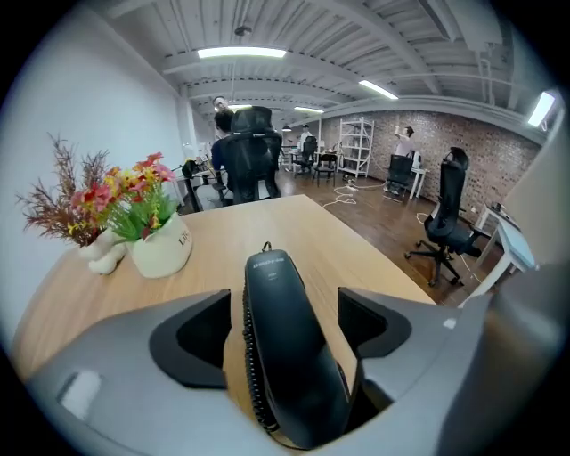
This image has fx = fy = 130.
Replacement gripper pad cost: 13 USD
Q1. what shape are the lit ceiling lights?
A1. They're long, thin rectangles.

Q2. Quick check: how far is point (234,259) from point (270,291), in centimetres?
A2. 13.8 cm

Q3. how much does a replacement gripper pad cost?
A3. It costs 13 USD.

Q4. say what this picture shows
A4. A gripper is over a wooden table with a long black object between its jaws and potted flowers to the left, in an office with black chairs, a brick wall and a few people.

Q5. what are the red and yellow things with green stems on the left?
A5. They're a bunch of flowers.

